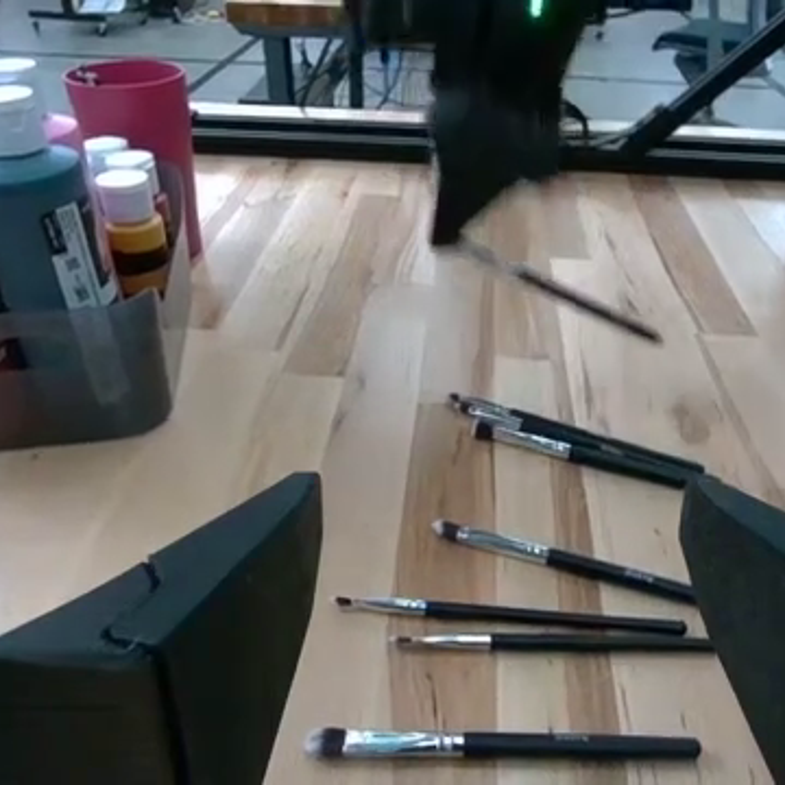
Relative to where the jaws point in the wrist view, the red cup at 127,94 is 8.5 centimetres up.
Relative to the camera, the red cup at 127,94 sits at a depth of 44.4 centimetres.
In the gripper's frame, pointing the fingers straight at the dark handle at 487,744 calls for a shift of 0.6 centimetres right and 14.0 centimetres down.
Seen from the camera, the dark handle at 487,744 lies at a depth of 24.4 centimetres.
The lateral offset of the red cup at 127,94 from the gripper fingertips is 21.0 centimetres left.
